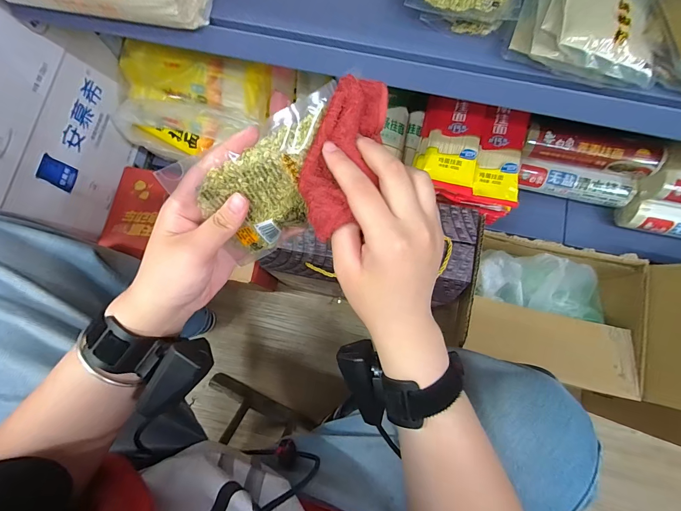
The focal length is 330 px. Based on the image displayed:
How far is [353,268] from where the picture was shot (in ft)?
0.775

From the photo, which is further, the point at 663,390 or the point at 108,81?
the point at 663,390

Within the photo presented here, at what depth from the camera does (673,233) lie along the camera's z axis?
2.296ft

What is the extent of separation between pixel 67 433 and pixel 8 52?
1.574 ft

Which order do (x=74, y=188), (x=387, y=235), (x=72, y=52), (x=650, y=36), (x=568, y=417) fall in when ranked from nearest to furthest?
1. (x=387, y=235)
2. (x=568, y=417)
3. (x=650, y=36)
4. (x=72, y=52)
5. (x=74, y=188)

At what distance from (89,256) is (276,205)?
0.331 metres

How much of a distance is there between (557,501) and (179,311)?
1.162ft

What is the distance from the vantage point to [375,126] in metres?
0.258

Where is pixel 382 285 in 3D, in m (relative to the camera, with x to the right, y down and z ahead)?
(0.029, 0.021, 0.227)

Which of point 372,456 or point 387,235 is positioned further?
point 372,456

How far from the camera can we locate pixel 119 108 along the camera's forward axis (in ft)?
1.975

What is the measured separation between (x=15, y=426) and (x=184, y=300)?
15.8 cm

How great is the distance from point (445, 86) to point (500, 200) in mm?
251

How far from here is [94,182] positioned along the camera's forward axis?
605mm

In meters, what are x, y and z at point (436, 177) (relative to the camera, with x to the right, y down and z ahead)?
(0.162, -0.132, 0.555)

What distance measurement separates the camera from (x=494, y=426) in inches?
11.55

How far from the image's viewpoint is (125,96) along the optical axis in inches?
24.18

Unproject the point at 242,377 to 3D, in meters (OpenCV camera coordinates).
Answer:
(-0.238, 0.297, 0.799)

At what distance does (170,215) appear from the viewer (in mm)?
242

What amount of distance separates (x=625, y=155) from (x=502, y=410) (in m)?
0.606

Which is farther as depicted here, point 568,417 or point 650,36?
point 650,36

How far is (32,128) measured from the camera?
467 mm

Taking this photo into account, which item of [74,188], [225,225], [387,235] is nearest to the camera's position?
[387,235]
